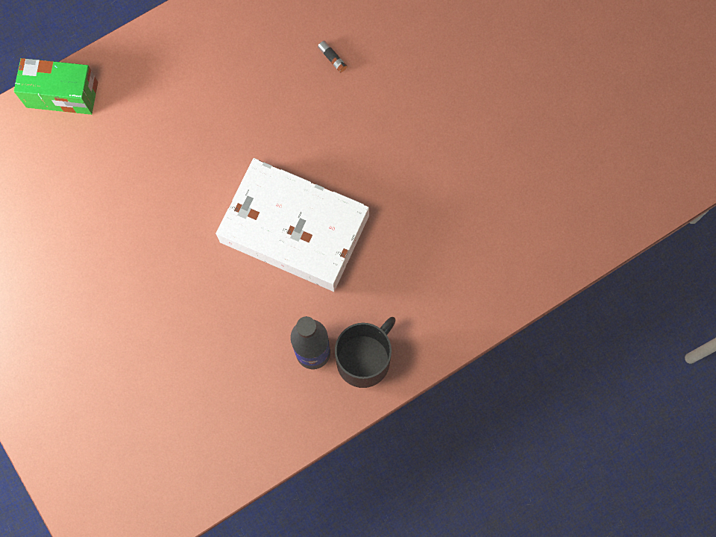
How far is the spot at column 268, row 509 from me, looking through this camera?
2.62 m
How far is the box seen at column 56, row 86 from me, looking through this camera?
1.85 m
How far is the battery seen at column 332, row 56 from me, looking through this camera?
1.92 m
